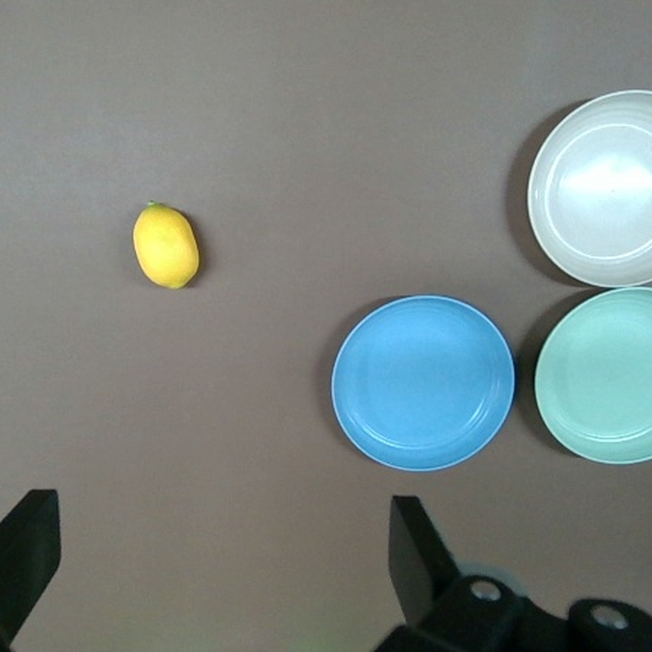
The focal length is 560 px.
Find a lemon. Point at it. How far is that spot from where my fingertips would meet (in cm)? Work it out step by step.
Where the fingertips would meet: pixel (225, 522), depth ≈ 16.4 cm
Lemon: pixel (164, 239), depth ≈ 55.8 cm
Ahead = object depth - fingertip depth = 55.8 - 16.4 = 39.4 cm
Right of the fingertips ≈ -8.5 cm
Down from the fingertips ≈ -13.2 cm
Total distance = sqrt(ahead^2 + right^2 + down^2) = sqrt(39.4^2 + (-8.5)^2 + (-13.2)^2) = 42.4 cm
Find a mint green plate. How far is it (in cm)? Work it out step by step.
Location: (628, 368)
Opposite edges: (627, 289), (627, 462)
Size in the image = 462 - 289 = 173 px
Actual size ≈ 19.5 cm
Depth = focal length * actual size / size in the image = 560 * 19.5 / 173 = 63.1 cm
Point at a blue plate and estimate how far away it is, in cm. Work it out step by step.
Location: (422, 384)
Opposite edges: (332, 383), (513, 383)
Size in the image = 513 - 332 = 181 px
Actual size ≈ 19.5 cm
Depth = focal length * actual size / size in the image = 560 * 19.5 / 181 = 60.3 cm
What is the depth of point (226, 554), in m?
0.677
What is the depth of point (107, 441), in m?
0.658
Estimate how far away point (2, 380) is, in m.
0.650
